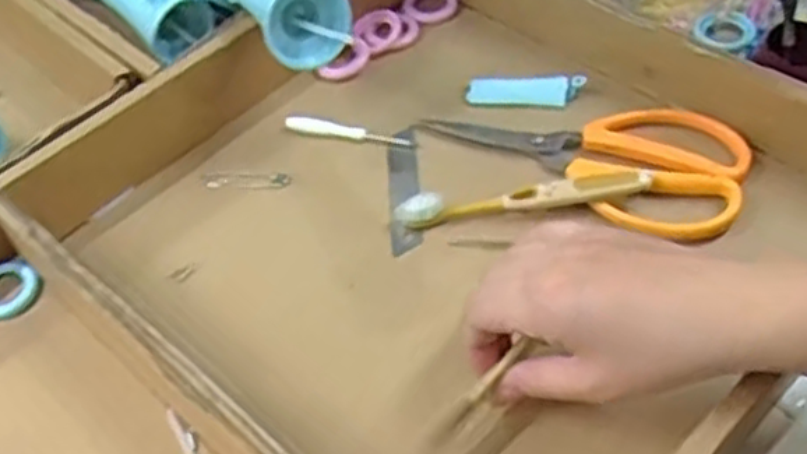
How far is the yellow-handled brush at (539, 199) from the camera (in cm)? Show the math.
Opposite edges: (393, 216), (654, 175)
Actual size parallel to the image plane ~ 14.7 cm
Apparent size = sqrt((654 - 393)**2 + (216 - 175)**2) = 264 px
Focal length ~ 900 px
Distance = focal length * actual size / apparent size = 900 * 14.7 / 264 = 50.1 cm
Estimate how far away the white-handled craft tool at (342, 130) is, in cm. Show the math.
Opposite edges: (283, 121), (415, 144)
Actual size parallel to the image plane ~ 8.3 cm
Apparent size = sqrt((415 - 283)**2 + (144 - 121)**2) = 134 px
Distance = focal length * actual size / apparent size = 900 * 8.3 / 134 = 55.7 cm
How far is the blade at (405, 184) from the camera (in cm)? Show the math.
Opposite edges: (401, 130), (406, 252)
Actual size parallel to the image plane ~ 7.2 cm
Apparent size = sqrt((406 - 401)**2 + (252 - 130)**2) = 122 px
Distance = focal length * actual size / apparent size = 900 * 7.2 / 122 = 53.1 cm
